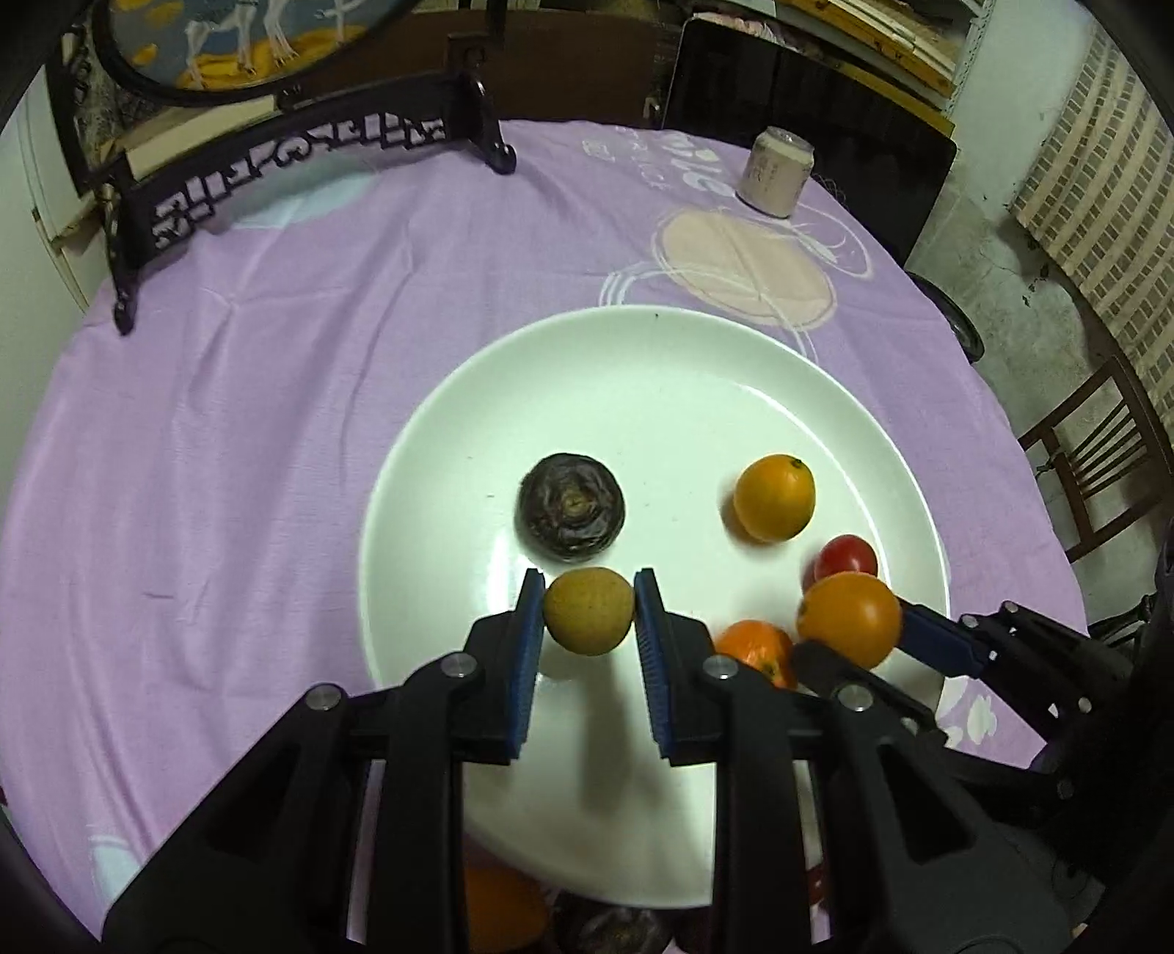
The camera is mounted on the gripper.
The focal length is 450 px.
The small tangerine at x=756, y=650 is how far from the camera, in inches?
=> 5.4 in
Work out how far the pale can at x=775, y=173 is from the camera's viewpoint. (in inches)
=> 13.7 in
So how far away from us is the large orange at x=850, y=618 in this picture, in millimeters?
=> 122 mm
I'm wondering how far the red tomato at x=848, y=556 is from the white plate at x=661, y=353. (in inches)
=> 5.2 in
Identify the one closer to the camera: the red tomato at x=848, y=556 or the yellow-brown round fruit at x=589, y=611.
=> The yellow-brown round fruit
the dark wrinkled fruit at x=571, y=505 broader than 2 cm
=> Yes
